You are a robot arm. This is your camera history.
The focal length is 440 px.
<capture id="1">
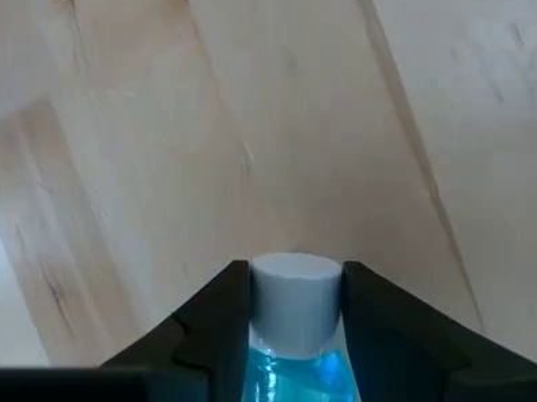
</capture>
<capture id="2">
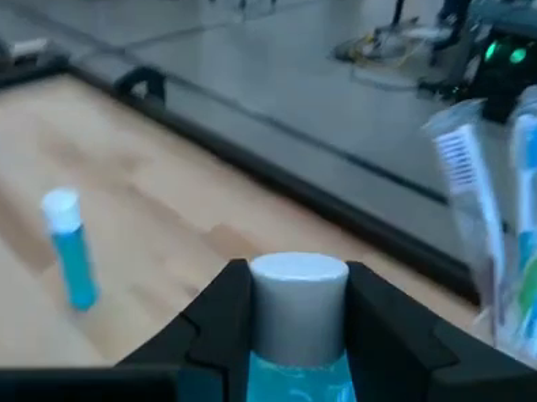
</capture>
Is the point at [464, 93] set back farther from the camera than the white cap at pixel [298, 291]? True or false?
True

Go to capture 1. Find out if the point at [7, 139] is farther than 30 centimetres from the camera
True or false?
False

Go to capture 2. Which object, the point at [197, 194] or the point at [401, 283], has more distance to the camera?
The point at [197, 194]

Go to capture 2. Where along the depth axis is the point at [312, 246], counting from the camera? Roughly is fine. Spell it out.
Thirty-nine centimetres

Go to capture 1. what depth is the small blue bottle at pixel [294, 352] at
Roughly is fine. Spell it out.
Ten centimetres

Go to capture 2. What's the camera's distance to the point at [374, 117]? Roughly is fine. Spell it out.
Two hundred fifty-two centimetres

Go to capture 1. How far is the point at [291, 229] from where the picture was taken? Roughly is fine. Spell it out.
Eleven centimetres

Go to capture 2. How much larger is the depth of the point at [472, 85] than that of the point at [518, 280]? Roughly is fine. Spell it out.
Two hundred forty centimetres

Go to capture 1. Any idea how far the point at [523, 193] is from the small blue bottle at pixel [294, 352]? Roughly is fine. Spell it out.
Six centimetres

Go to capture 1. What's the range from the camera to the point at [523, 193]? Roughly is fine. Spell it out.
Ten centimetres

